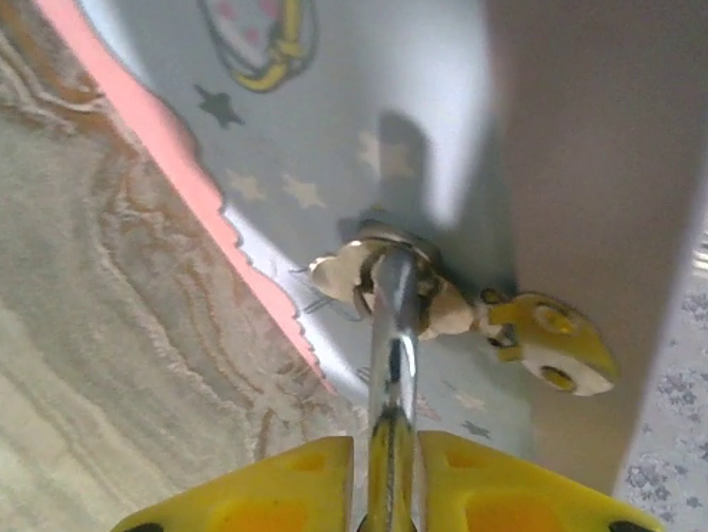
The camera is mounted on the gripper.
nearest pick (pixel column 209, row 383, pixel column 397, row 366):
pixel column 397, row 366
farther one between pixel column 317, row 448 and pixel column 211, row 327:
pixel column 211, row 327
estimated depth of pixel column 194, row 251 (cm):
10.0
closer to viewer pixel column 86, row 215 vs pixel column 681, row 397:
pixel column 86, row 215
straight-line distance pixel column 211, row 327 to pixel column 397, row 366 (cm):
5.1
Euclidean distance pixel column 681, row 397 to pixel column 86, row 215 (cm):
72.0
